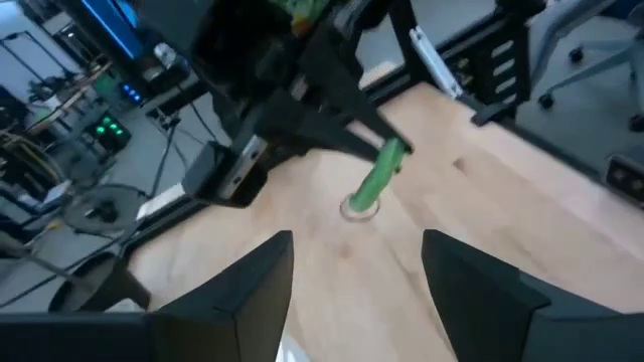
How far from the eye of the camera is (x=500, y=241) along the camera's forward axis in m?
0.349

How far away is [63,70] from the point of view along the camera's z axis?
12.239ft

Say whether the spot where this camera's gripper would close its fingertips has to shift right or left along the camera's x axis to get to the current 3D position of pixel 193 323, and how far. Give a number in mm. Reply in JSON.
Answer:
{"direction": "left", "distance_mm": 28}

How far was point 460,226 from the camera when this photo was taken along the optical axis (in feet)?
1.262

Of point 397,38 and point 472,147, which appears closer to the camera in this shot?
point 472,147

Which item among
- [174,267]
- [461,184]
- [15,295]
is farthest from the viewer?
[15,295]

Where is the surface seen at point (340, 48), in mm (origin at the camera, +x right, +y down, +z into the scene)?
(9, -77, 183)

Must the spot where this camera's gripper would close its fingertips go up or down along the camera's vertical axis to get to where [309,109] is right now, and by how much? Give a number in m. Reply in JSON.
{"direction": "up", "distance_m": 0.061}

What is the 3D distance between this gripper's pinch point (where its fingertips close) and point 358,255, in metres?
0.324

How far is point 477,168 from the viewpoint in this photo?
0.435 meters

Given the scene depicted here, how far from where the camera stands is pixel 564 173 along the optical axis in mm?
371

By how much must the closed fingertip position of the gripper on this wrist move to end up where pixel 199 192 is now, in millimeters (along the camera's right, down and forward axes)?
(-83, -14, 81)

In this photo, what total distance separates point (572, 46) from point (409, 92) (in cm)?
162.1

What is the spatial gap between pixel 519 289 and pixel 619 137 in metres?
1.613

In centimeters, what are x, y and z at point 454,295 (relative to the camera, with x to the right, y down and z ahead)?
(3.4, 2.9, 8.4)

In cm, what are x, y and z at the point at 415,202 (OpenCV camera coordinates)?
(12.2, 2.4, 44.2)

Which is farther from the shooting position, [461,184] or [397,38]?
[397,38]

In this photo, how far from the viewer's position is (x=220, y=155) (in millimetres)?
199

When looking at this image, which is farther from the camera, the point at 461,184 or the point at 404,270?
the point at 461,184

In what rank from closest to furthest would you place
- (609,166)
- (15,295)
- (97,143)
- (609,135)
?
(609,166) < (609,135) < (15,295) < (97,143)

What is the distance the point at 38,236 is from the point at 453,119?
4.228 meters

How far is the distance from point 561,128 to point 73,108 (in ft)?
15.439

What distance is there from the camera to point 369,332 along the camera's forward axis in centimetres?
34.5

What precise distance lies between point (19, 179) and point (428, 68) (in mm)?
4438

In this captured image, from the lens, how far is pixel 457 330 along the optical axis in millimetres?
84

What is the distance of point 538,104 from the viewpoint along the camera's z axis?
153.6 centimetres

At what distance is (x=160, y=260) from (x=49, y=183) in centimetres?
405.6
